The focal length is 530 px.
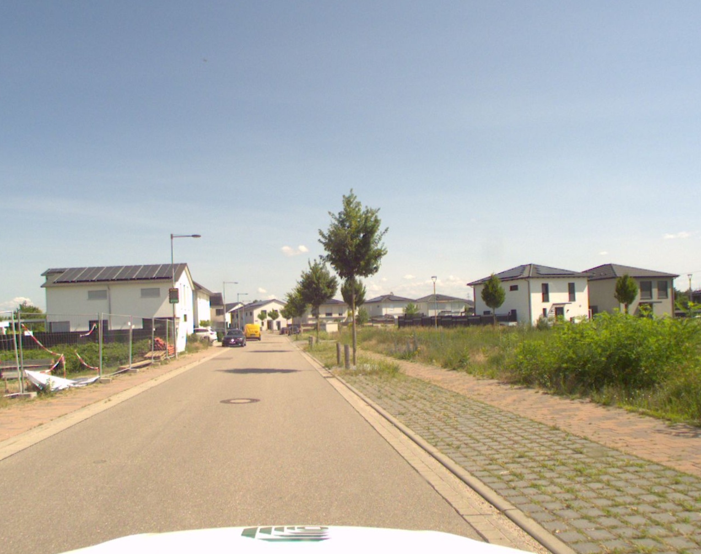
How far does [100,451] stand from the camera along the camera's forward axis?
618 cm

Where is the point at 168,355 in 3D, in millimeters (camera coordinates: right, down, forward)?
(-9058, 3764, 25177)

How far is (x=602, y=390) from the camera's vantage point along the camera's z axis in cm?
964

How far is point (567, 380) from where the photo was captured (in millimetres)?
11096

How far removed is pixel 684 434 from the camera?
22.2ft

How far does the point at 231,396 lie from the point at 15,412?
14.3 ft

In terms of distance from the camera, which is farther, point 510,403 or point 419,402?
point 419,402

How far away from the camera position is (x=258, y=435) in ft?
23.9

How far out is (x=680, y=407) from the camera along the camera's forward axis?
793 cm

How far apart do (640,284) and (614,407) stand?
59.6m

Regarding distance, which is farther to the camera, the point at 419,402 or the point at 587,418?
the point at 419,402

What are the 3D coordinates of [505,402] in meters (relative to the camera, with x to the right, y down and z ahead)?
(2.65, 2.20, 9.81)

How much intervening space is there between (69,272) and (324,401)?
42371 millimetres

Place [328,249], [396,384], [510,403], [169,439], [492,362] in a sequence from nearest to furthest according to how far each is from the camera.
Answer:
[169,439] → [510,403] → [396,384] → [492,362] → [328,249]

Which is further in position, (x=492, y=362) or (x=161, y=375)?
(x=161, y=375)

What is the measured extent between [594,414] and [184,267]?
43.4 meters

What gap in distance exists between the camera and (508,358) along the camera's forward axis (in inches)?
573

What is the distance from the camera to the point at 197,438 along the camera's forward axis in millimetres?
7051

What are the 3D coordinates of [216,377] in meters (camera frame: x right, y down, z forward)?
(-4.18, 3.04, 15.85)

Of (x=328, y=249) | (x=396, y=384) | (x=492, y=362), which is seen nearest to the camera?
(x=396, y=384)

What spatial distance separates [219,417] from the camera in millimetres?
8753

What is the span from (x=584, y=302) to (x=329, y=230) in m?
60.0

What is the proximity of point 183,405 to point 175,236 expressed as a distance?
18994 mm
